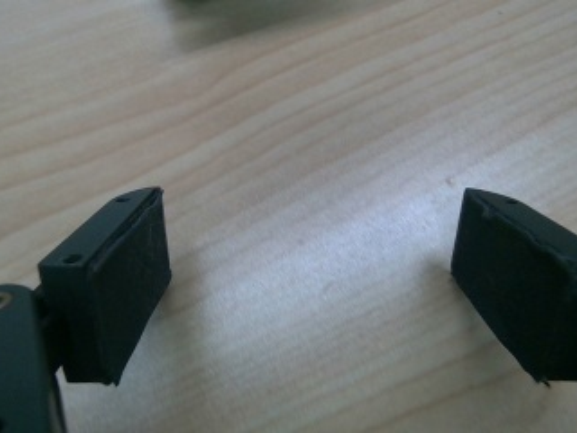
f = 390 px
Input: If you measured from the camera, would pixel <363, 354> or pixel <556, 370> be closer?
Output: That's pixel <556, 370>.
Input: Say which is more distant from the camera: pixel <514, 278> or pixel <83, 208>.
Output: pixel <83, 208>
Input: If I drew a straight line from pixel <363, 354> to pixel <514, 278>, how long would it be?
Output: That's roughly 4.0 cm.
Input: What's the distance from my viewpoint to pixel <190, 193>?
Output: Roughly 11.8 cm from the viewpoint.
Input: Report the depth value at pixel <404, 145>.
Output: 12.5 cm.
